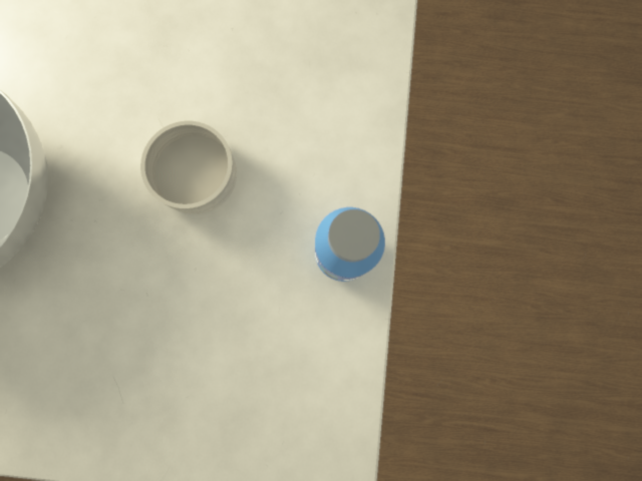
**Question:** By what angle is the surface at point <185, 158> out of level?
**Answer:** 0 deg

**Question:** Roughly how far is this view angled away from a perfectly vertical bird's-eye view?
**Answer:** 8 deg

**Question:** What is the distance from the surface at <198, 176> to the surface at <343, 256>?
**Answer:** 6.3 in

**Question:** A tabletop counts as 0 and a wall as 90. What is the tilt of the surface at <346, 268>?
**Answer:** 62 deg

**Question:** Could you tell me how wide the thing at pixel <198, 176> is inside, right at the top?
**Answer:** 2.5 in

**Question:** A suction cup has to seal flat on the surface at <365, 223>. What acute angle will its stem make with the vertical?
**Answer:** 0 deg

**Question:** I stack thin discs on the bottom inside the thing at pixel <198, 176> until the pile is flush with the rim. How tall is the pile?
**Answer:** 0.8 in

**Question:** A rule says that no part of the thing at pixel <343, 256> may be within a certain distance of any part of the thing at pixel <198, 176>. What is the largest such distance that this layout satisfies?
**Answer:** 3.1 in

